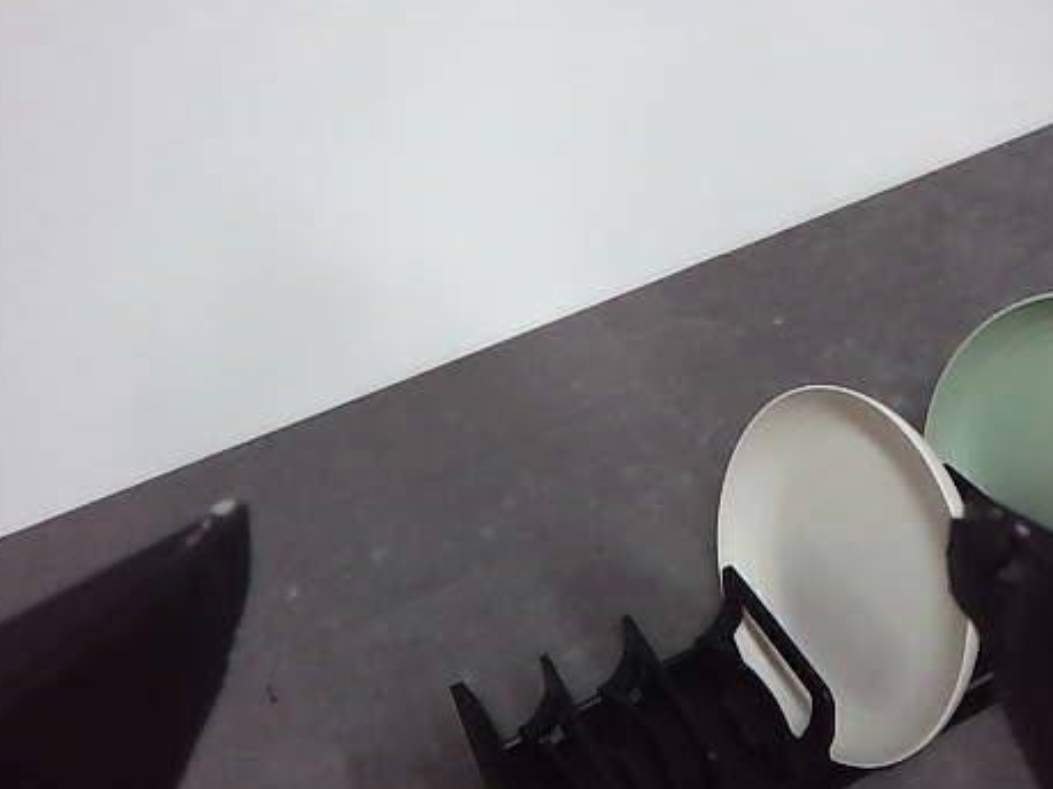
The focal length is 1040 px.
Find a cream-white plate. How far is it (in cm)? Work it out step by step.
Location: (836, 510)
Edges: (766, 403), (949, 716)
Size in the image = √((949 − 766)² + (716 − 403)²) = 363 px
True size ≈ 19.2 cm
Depth = focal length × true size / size in the image = 1040 × 19.2 / 363 = 55.0 cm
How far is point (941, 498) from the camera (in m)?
0.50
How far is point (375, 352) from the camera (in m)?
0.92
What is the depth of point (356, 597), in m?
0.74
